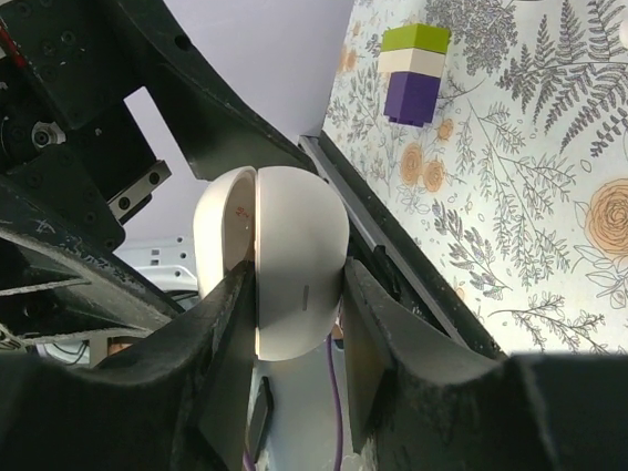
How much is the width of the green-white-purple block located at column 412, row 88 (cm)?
Roughly 4.3 centimeters.
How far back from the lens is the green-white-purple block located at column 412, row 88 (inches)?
Estimated at 15.8 inches.
